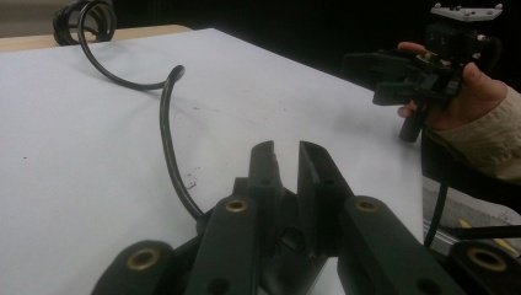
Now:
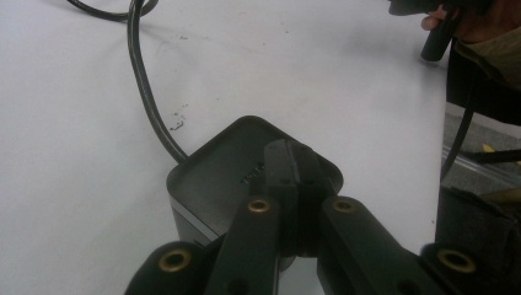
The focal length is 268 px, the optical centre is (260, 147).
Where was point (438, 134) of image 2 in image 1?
[418, 206]
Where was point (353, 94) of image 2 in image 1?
[343, 166]
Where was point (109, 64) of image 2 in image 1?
[132, 126]
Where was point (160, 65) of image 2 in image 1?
[176, 131]
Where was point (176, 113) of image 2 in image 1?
[189, 174]
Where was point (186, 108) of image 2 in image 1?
[198, 170]
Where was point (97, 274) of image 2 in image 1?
out of view
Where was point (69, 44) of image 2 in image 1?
[97, 107]
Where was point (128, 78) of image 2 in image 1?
[147, 139]
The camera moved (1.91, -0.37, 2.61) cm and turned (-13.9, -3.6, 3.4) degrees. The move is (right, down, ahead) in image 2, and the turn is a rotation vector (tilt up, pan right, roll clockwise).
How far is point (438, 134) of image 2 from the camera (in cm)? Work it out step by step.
Same point in image 1: (418, 206)
Lens distortion: small
Corrected for the turn = (418, 206) rotated by (13.9, 3.6, -3.4) degrees = (440, 131)
Parallax in y = 131 - 134 = -3 px, too small to triangulate
Depth by eye ≈ 25.0 cm
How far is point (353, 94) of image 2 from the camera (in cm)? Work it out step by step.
Same point in image 1: (343, 166)
Lens distortion: small
Corrected for the turn = (343, 166) rotated by (13.9, 3.6, -3.4) degrees = (362, 94)
Parallax in x = 362 - 353 = 9 px, too small to triangulate
Depth by eye ≈ 26.7 cm
